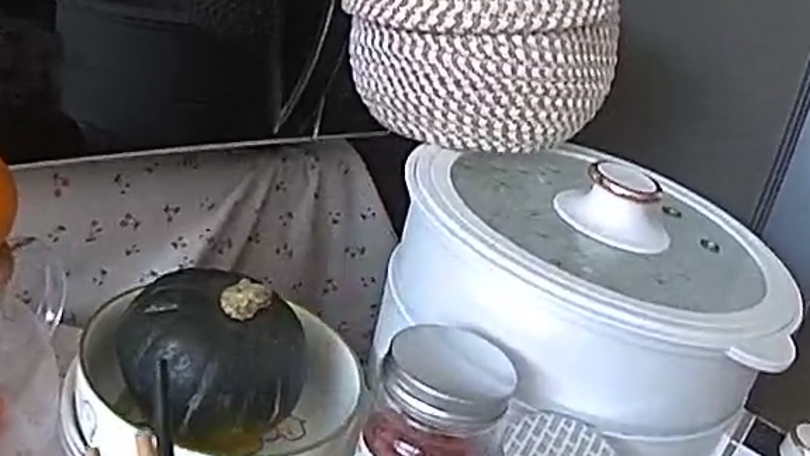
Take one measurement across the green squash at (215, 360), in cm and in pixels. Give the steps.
Real size: about 9.6 cm
Edge pixels: (133, 303), (290, 412)
Size in the image = sqrt((290 - 133)^2 + (412 - 303)^2) = 191 px
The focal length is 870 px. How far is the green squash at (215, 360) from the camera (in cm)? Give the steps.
Distance from the camera = focal length * real size / size in the image = 870 * 9.6 / 191 = 43.7 cm
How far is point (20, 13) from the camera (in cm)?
45.1
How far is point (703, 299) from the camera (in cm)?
39.3
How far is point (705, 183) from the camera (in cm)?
63.8
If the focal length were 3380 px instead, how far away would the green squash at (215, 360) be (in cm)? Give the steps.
Distance from the camera = focal length * real size / size in the image = 3380 * 9.6 / 191 = 169.9 cm
